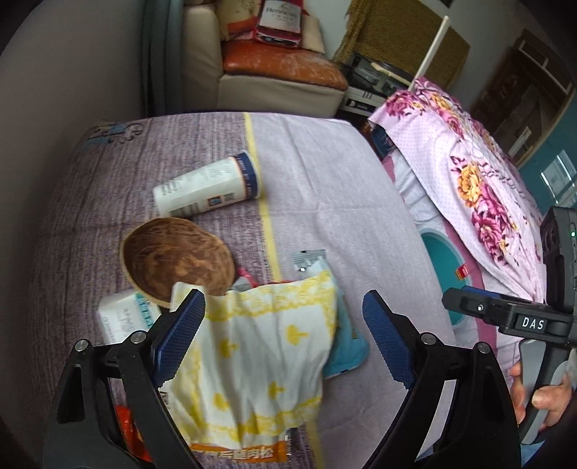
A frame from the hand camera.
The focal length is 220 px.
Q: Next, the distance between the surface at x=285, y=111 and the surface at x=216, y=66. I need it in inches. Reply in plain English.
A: Roughly 16.7 inches.
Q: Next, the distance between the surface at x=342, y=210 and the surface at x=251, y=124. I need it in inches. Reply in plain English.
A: Roughly 8.3 inches.
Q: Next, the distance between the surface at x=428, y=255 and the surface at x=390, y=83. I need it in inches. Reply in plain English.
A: Roughly 66.4 inches.
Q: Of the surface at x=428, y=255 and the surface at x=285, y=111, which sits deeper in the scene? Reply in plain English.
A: the surface at x=285, y=111
